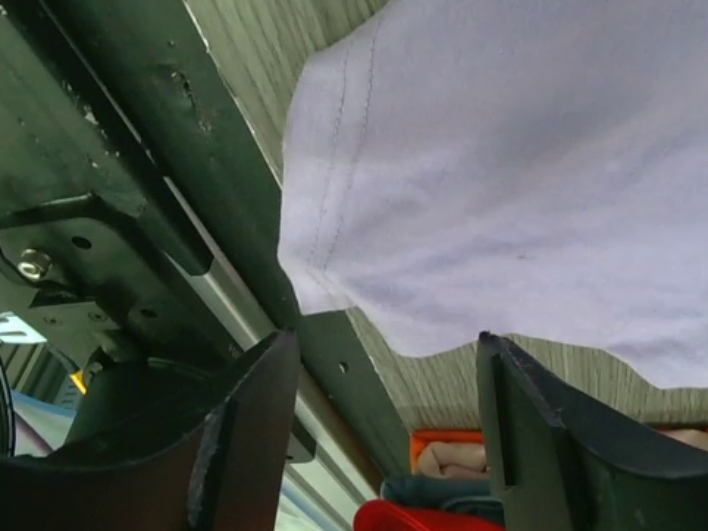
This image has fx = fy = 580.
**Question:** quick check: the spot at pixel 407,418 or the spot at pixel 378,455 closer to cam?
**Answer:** spot at pixel 407,418

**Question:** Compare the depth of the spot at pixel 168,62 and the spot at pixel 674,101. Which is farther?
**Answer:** spot at pixel 168,62

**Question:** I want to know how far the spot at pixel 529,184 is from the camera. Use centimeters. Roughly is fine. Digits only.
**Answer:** 16

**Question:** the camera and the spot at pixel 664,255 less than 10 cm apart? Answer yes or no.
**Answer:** no

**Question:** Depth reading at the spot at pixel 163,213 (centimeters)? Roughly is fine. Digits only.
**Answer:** 19

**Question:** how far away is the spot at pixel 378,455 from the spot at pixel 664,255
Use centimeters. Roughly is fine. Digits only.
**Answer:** 25

